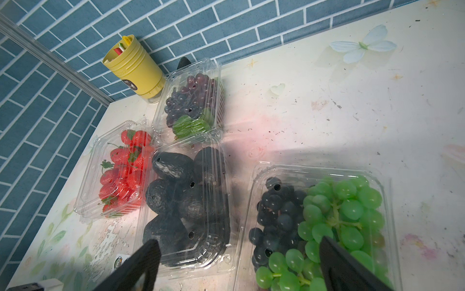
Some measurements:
For the strawberry box @ (x=113, y=182), what's the left/right correction for the gripper? A rough figure will do.
0.26m left.

For the mixed grape box @ (x=307, y=203), what's the left/right correction for the gripper? A rough figure will do.
0.08m right.

fingertips to the strawberry box @ (x=113, y=182), forward component along the gripper's pointing direction only? A rough figure will do.
0.22m.

